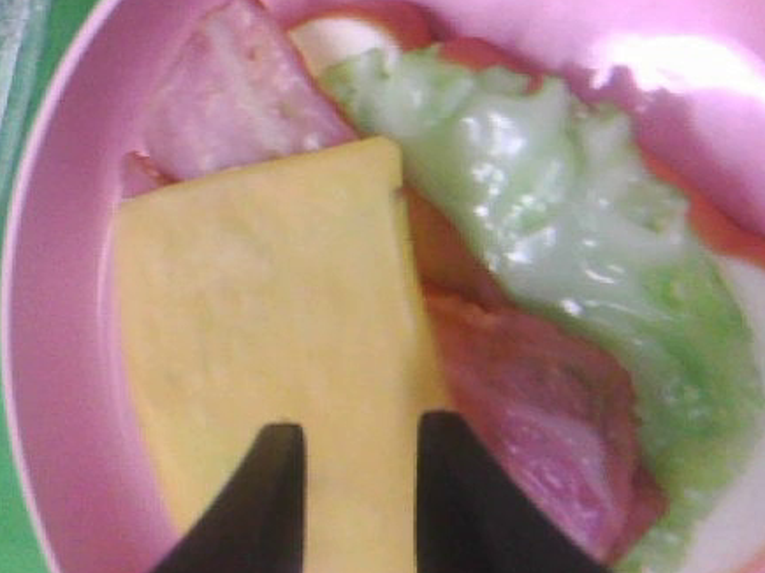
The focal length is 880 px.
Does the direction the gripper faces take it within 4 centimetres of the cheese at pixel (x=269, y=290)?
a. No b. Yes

b

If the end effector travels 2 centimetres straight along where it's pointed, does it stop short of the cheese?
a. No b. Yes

b

